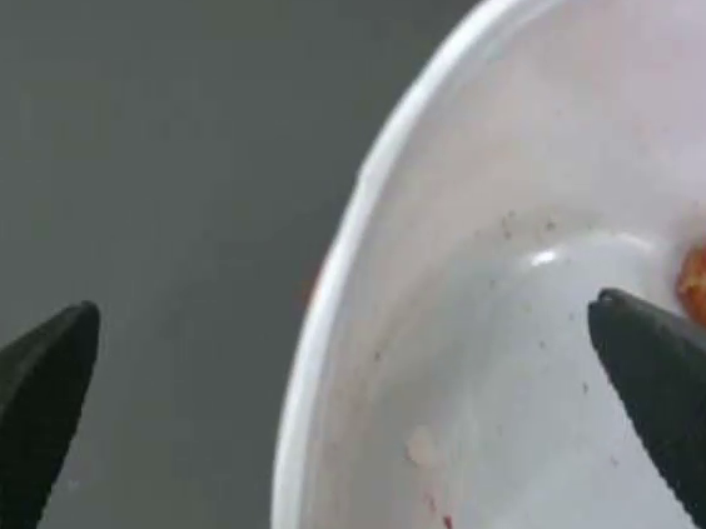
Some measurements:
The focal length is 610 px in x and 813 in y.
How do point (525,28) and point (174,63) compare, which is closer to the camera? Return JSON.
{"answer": "point (525,28)"}
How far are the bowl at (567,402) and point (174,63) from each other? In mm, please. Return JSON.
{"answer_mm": 170}
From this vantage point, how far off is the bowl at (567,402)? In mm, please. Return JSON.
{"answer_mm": 220}
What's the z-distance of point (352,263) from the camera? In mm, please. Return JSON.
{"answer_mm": 119}
